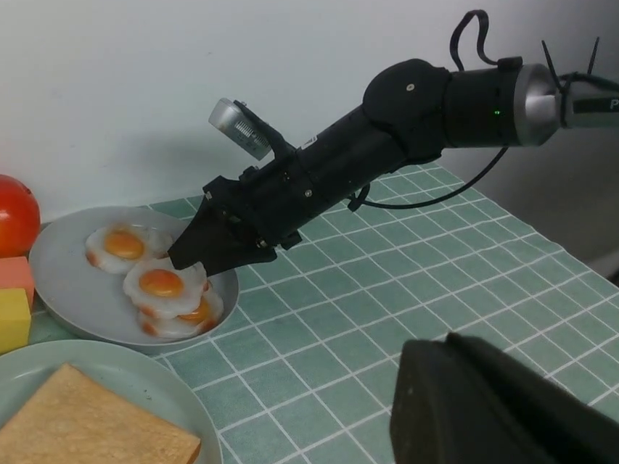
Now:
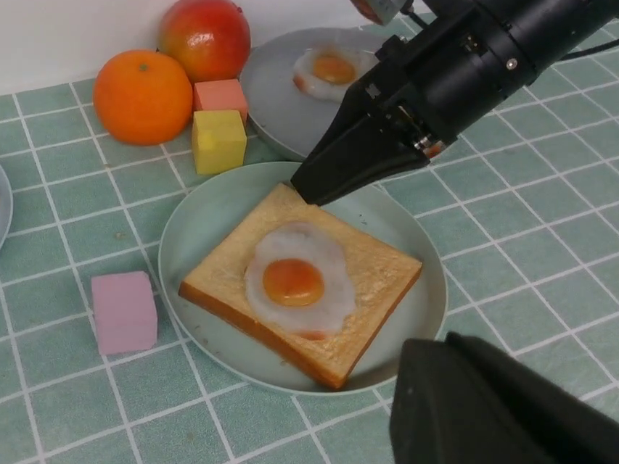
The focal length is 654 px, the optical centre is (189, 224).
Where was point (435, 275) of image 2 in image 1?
[212, 451]
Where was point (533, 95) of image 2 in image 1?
[298, 269]
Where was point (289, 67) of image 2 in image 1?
[81, 243]
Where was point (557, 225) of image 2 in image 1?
[321, 391]
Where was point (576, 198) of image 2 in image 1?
[336, 363]
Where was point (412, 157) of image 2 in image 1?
moved
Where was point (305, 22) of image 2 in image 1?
[96, 201]
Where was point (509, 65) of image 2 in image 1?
moved
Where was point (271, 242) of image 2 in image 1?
[51, 428]
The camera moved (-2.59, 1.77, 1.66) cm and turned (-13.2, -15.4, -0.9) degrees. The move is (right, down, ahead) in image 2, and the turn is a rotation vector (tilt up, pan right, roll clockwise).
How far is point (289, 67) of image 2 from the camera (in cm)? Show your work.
In image 1: (81, 243)
Lens distortion: small
With the camera's turn undone = (81, 243) rotated by (13.2, 15.4, 0.9) degrees = (259, 90)
Disparity in x = 259 − 289 = -30 px
Pixels from centre = 259 − 189 = 70 px
Depth = (focal length × move right − pixels from centre × move ahead) ÷ disparity = (654 × (-2.59) − 70 × 1.66) ÷ (-30) = (-1693.86 − 116.2) ÷ (-30) = -1810.06 ÷ (-30) = 60.3 cm
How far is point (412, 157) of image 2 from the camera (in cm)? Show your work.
In image 1: it moved, so can't triangulate
Depth by eye ≈ 36.3 cm
